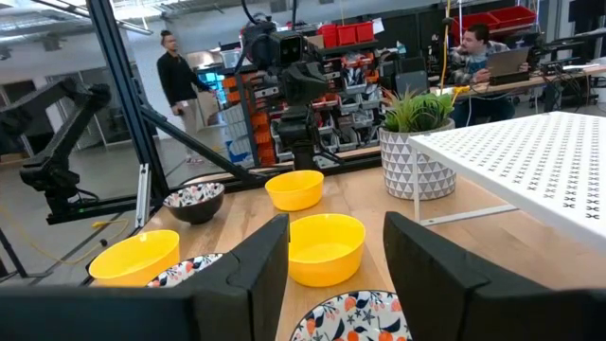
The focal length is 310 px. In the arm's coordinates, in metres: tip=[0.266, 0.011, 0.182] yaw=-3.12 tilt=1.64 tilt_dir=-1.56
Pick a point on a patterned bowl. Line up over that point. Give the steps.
Patterned bowl: at (361, 315)
Spot straight below the gripper: below the image
Error right in the image ≈ 0.011 m
Error up in the image ≈ 0.122 m
Image right, in the arm's axes = (cos(yaw), sin(yaw)) = (cos(-3.12), sin(-3.12)) = (-1.000, -0.022)
Image up, in the arm's axes = (-sin(yaw), cos(yaw)) = (0.022, -1.000)
Move = error right × image right + error up × image up = 0.011 × (-1.000, -0.022) + 0.122 × (0.022, -1.000) = (-0.008, -0.122) m
Target = tip + move = (0.266, 0.011) + (-0.008, -0.122) = (0.258, -0.111) m
Length of the move = √((-0.008)² + (-0.122)²) = 0.122 m
Lined up before moving (within 0.02 m)? 0.122 ≥ 0.02, so no
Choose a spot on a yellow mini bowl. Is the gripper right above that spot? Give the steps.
Yellow mini bowl: at (327, 235)
Spot straight below the gripper: below the image
Error right in the image ≈ -0.009 m
Error up in the image ≈ 0.303 m
Image right, in the arm's axes = (cos(yaw), sin(yaw)) = (cos(-3.12), sin(-3.12)) = (-1.000, -0.022)
Image up, in the arm's axes = (-sin(yaw), cos(yaw)) = (0.022, -1.000)
Move = error right × image right + error up × image up = -0.009 × (-1.000, -0.022) + 0.303 × (0.022, -1.000) = (0.016, -0.303) m
Target = tip + move = (0.266, 0.011) + (0.016, -0.303) = (0.282, -0.292) m
Length of the move = √(0.016² + (-0.303)²) = 0.303 m
Lined up (within 0.02 m)? 0.303 ≥ 0.02, so no
